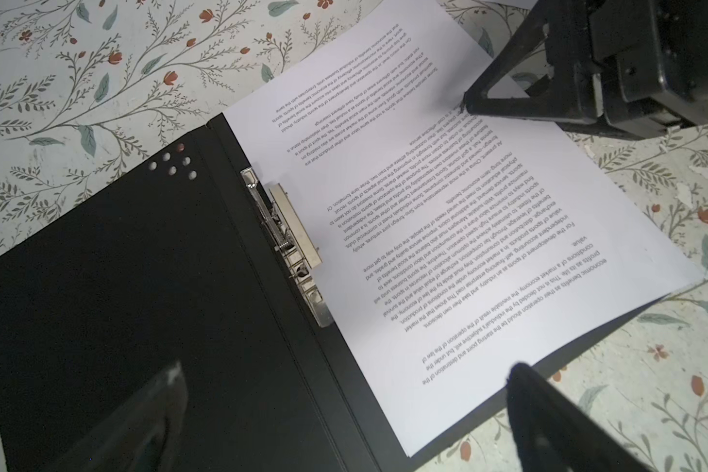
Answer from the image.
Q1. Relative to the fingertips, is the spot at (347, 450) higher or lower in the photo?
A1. lower

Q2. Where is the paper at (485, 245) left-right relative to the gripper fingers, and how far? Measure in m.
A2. right by 0.109 m

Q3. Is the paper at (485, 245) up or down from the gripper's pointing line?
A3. down

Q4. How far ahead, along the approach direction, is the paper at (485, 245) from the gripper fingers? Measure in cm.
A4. 14.3 cm

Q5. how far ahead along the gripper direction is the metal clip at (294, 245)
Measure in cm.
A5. 15.9 cm

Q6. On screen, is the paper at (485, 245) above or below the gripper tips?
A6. above

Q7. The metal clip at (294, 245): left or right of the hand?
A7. left

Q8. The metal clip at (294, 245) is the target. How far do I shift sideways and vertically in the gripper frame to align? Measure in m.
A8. left by 0.038 m, then down by 0.064 m

